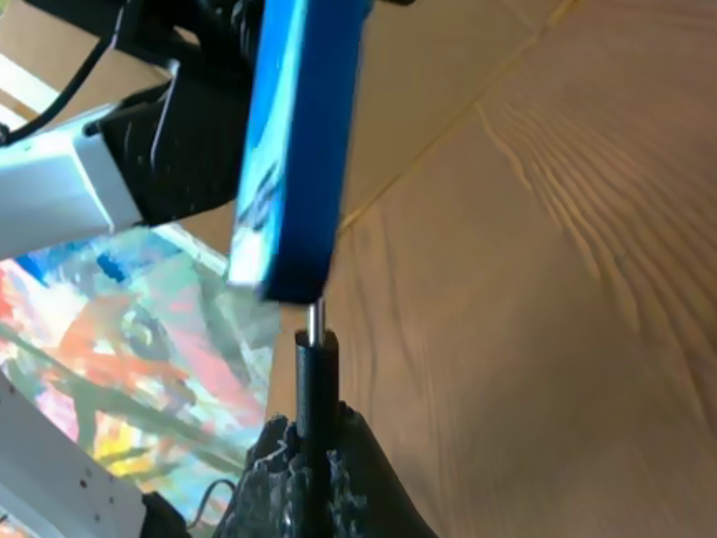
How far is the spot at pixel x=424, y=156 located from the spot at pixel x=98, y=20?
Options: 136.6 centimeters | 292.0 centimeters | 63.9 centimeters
63.9 centimeters
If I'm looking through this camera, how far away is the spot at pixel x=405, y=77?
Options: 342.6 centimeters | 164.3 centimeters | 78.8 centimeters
78.8 centimeters
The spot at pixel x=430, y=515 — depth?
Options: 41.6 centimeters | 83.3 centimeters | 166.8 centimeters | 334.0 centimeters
41.6 centimeters
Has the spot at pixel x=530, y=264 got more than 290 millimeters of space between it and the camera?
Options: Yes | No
Yes
